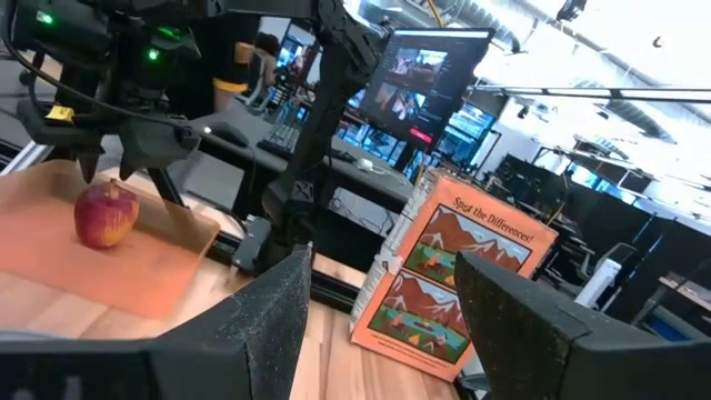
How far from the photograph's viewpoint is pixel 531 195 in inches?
180.92

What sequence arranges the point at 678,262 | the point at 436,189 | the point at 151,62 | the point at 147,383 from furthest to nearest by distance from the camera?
the point at 678,262
the point at 436,189
the point at 151,62
the point at 147,383

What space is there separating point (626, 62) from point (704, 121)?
1259mm

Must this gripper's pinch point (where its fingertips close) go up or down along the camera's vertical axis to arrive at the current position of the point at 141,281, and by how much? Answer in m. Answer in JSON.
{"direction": "down", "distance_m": 0.085}

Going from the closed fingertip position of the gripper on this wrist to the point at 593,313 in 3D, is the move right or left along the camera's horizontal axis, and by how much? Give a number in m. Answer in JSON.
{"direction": "right", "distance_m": 0.035}

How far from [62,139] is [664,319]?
4627mm

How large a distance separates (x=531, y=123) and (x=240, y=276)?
516.7 centimetres

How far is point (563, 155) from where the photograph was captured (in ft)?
15.98

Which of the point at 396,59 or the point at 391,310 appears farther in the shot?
the point at 396,59

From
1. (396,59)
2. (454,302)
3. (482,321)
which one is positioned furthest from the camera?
(396,59)

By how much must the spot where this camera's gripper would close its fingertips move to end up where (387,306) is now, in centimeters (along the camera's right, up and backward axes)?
(4.4, -14.2, -44.8)

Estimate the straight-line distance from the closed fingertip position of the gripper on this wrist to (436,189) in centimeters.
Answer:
41.1

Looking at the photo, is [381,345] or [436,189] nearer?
[436,189]

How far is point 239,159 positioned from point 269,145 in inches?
5.50

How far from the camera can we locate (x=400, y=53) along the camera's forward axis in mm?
1320

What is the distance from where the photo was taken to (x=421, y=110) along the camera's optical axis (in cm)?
108.0

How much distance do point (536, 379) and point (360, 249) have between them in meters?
1.40

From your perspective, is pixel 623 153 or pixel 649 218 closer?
pixel 649 218

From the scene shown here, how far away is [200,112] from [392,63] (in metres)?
1.02

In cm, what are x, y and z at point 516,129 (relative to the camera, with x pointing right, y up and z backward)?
(224.9, 100.1, -492.5)

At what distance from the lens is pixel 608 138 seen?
4746mm

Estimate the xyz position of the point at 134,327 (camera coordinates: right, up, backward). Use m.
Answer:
(-0.251, -0.144, -0.413)

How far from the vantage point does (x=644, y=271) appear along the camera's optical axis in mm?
4129

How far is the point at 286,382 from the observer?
0.269 ft

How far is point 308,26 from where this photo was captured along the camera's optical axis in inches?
18.19

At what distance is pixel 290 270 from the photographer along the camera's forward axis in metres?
0.09

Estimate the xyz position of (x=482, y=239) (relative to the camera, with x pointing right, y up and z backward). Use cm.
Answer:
(19.1, -5.4, -52.7)
